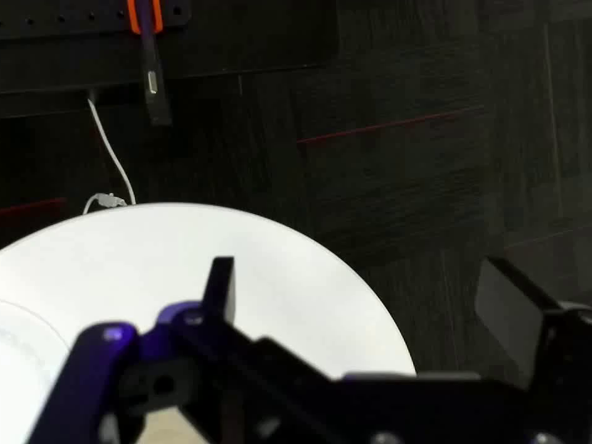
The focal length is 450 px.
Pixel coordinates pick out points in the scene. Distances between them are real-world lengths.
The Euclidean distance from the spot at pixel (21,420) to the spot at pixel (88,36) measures 369 mm.
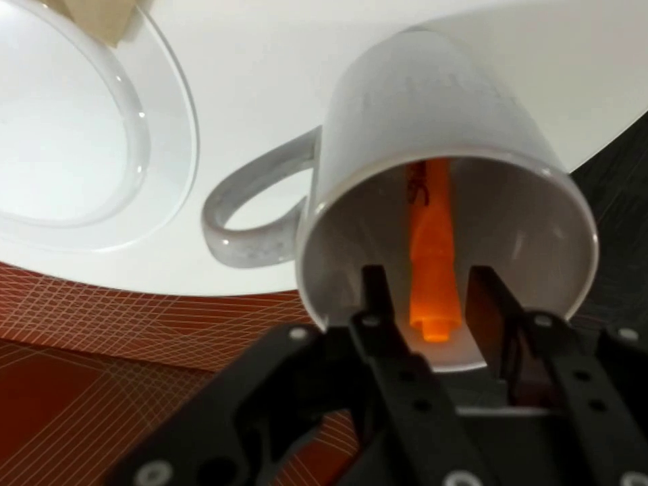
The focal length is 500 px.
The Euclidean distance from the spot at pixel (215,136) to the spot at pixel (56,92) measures 77 mm.
